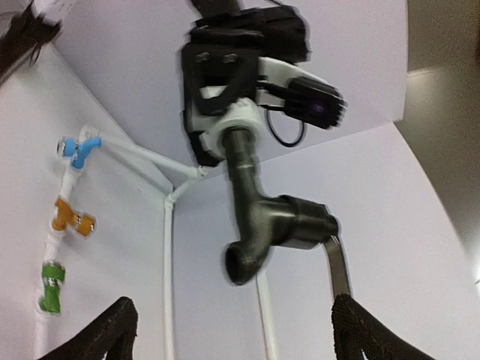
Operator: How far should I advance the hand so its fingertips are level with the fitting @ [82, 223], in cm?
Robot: around 23.9 cm
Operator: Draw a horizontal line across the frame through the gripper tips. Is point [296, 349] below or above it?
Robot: below
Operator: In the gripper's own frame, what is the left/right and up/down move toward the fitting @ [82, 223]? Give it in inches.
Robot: left: 9.8 in; down: 5.5 in
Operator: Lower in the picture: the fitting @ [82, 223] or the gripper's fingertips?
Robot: the gripper's fingertips
